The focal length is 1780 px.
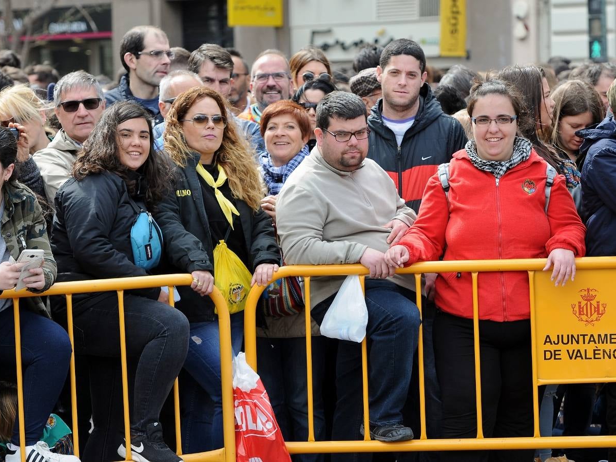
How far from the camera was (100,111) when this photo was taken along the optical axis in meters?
11.5

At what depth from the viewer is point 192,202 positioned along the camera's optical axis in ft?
33.0

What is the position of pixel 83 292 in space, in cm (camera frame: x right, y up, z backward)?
(-115, -31, -913)

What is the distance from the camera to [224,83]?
14.4 metres

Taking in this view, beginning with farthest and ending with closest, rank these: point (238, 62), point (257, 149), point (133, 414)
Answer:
point (238, 62) → point (257, 149) → point (133, 414)

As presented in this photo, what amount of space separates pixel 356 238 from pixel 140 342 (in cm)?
142

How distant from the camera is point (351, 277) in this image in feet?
31.5

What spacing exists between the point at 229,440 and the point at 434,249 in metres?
1.53

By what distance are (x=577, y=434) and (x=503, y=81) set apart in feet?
8.48

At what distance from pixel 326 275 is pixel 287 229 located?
0.36 meters

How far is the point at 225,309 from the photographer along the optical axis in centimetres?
934

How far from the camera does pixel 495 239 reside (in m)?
9.43

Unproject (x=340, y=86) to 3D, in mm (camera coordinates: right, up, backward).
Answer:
(287, 1274, -15720)

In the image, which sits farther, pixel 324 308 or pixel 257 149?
pixel 257 149

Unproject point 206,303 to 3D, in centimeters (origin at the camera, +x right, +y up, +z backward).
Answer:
(-56, -40, -988)

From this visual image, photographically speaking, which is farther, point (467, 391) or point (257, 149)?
point (257, 149)

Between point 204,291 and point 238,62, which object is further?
point 238,62

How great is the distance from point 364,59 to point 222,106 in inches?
223

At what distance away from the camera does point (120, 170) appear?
31.8ft

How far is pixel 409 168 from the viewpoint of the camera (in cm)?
1126

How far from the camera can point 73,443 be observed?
9439 mm

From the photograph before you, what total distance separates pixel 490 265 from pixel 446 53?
26.5m

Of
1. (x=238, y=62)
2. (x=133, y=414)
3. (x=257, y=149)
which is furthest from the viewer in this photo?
(x=238, y=62)
